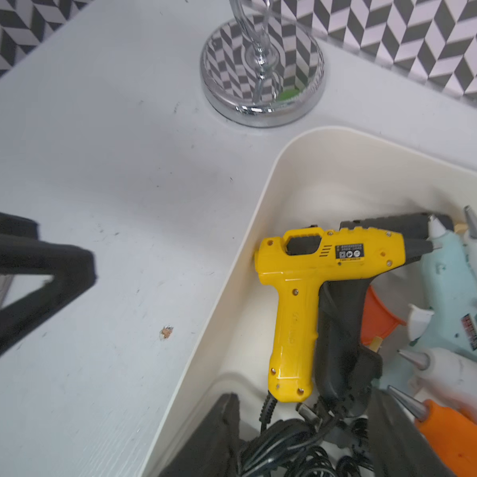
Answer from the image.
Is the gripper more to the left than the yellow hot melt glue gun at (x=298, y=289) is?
Yes.

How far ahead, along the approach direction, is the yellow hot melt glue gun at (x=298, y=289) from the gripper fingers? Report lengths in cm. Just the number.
9.6

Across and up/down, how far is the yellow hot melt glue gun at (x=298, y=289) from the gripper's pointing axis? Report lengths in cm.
1.2 right / 2.4 down

